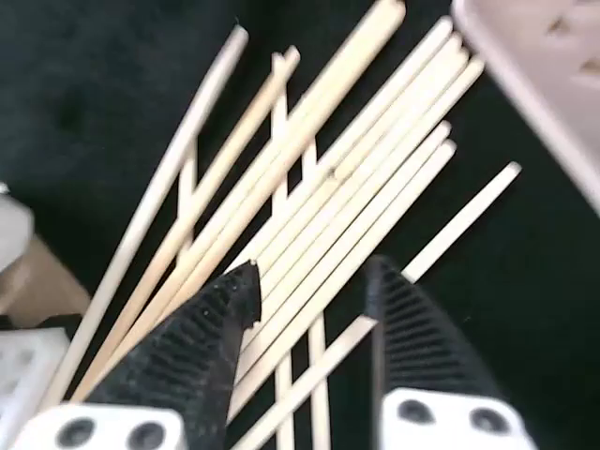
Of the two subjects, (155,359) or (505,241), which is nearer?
(155,359)

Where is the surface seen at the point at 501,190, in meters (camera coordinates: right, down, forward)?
(0.075, -0.010, 0.155)

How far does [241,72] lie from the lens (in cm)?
17.0

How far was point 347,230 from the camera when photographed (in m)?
0.157

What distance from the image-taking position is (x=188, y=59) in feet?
0.568

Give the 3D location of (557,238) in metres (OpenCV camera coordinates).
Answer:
(0.093, 0.007, 0.151)

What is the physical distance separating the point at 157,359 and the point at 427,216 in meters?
0.106

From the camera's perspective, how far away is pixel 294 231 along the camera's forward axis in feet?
0.521

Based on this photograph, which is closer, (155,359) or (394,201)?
(155,359)

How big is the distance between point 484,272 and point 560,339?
0.033 metres

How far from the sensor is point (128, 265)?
163mm

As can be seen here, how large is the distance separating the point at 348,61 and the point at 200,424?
137mm

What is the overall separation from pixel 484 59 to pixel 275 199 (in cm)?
9.3

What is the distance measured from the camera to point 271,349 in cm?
15.3

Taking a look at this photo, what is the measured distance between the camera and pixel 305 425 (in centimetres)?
15.0

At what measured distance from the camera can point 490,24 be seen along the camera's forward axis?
14.7cm

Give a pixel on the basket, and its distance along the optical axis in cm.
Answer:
(534, 55), 14.2 cm

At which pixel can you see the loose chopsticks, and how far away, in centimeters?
(355, 215), 15.8 centimeters
